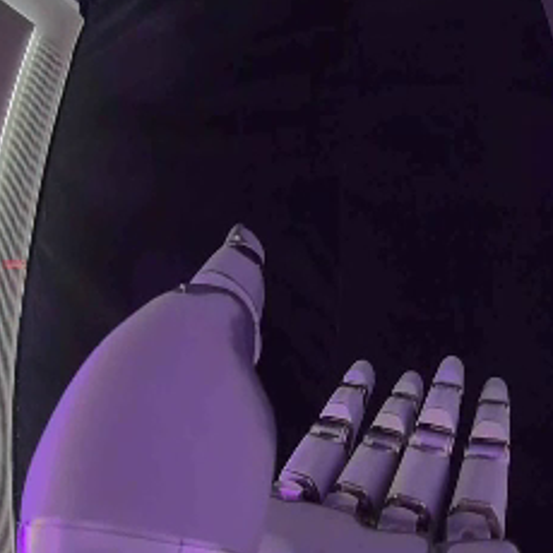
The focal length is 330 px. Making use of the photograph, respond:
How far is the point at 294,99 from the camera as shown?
0.658 meters

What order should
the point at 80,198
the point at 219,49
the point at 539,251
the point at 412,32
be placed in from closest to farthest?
the point at 539,251
the point at 412,32
the point at 219,49
the point at 80,198

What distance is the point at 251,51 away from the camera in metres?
0.725

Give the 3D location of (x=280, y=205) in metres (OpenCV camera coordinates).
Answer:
(0.007, -0.111, 0.635)

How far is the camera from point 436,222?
1.698 ft

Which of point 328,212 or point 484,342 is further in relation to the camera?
point 328,212

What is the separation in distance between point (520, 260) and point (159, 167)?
79.9cm

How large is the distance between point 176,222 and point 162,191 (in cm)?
9.2

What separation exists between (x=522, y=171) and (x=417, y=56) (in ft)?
0.877

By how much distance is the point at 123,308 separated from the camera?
768mm

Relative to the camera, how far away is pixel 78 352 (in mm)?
829

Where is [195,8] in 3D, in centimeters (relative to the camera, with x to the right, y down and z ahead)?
(-22.9, -64.6, 84.0)

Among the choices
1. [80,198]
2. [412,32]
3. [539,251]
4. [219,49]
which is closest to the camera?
[539,251]

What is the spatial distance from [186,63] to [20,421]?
116.2cm

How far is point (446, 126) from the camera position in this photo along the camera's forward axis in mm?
530

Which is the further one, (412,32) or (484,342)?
(412,32)

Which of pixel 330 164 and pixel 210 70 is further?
pixel 210 70

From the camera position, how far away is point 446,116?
53.2 cm

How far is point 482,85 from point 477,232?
23.4 cm

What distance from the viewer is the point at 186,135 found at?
2.516ft

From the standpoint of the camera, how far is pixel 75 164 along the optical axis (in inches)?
38.36

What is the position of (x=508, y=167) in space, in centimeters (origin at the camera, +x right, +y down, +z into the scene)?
(40.2, -15.8, 47.8)

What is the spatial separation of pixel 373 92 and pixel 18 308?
131.3cm
